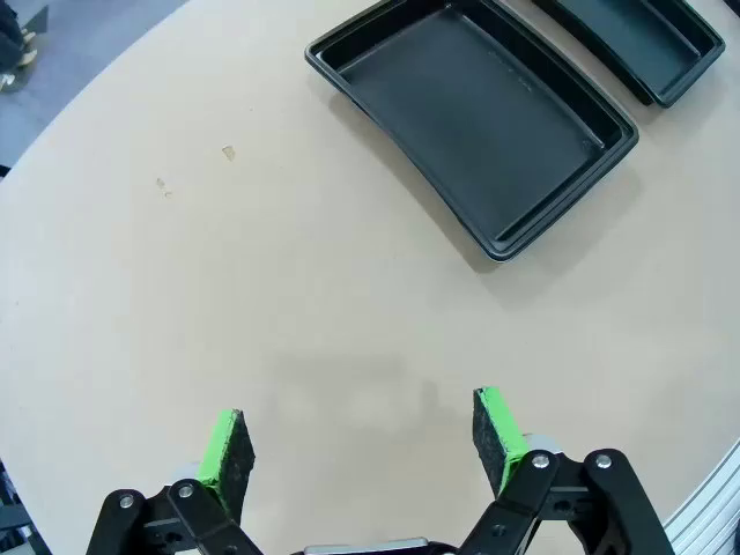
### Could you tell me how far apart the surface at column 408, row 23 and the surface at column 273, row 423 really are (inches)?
12

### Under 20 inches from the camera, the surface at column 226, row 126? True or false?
true

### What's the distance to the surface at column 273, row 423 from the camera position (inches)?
10

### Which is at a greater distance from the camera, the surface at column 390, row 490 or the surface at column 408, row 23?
surface at column 408, row 23

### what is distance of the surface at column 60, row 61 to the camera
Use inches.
50

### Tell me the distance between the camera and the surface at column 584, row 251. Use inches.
10

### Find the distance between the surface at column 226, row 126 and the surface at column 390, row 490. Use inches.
11

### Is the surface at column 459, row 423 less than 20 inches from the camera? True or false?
true

